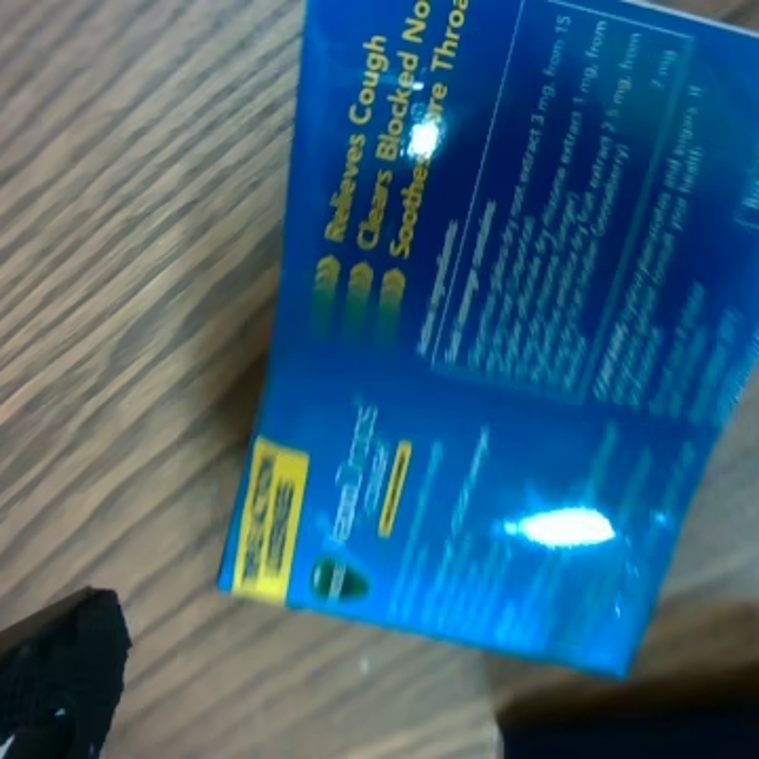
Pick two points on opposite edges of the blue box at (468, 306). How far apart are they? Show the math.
Physical span: about 7.3 cm
Opposite edges: (283, 267), (751, 366)
Span in the image = sqrt((751 - 283)^2 + (366 - 267)^2) = 478 px
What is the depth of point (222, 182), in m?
0.132
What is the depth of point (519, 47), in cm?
9.1
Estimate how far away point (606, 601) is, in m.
0.124
